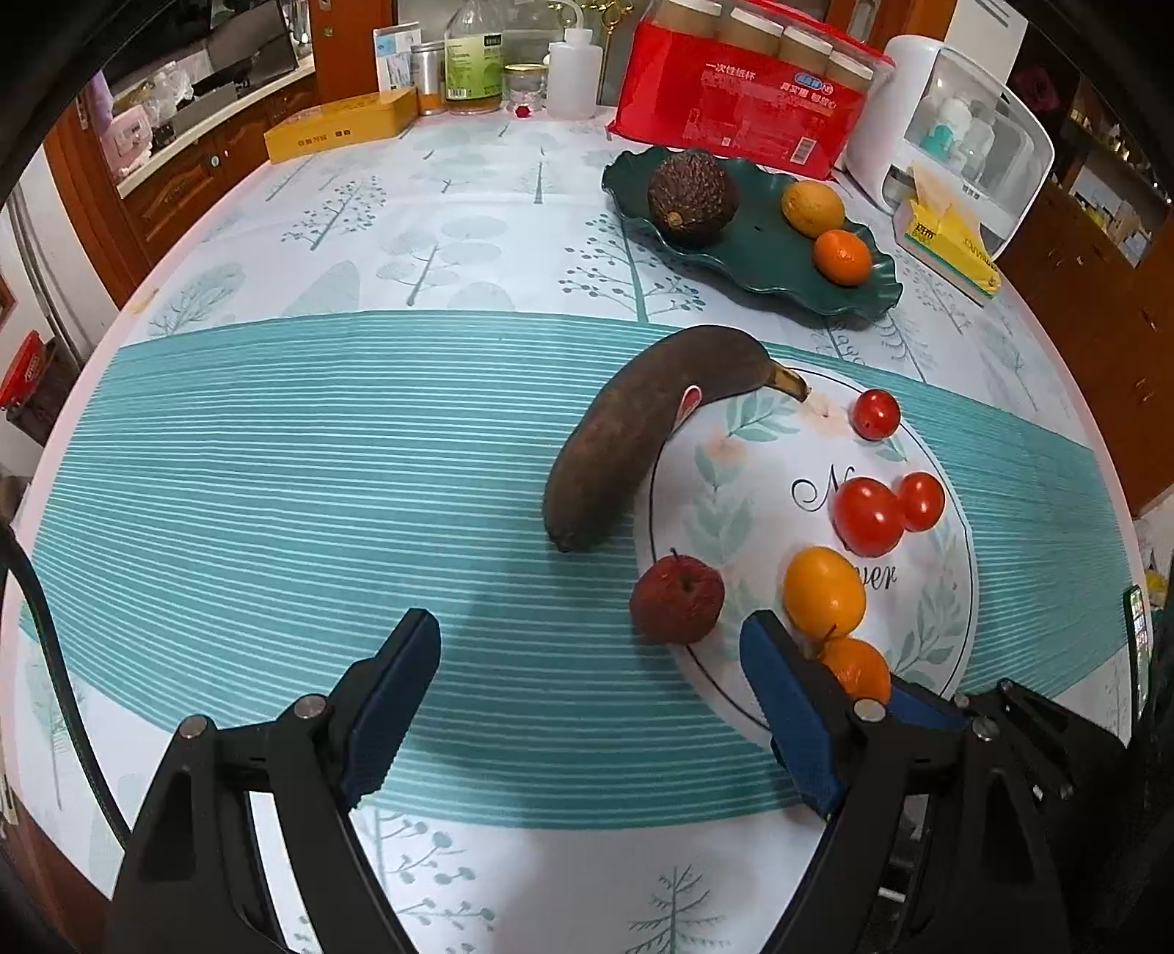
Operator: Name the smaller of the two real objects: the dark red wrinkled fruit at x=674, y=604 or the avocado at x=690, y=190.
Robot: The dark red wrinkled fruit.
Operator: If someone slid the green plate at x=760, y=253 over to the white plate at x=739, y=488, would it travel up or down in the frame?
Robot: Down.
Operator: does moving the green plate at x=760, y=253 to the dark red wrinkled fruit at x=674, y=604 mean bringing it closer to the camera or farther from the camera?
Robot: Closer.
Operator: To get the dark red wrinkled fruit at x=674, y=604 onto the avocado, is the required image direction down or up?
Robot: Up.
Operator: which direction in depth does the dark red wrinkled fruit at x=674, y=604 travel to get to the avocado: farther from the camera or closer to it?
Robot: Farther.
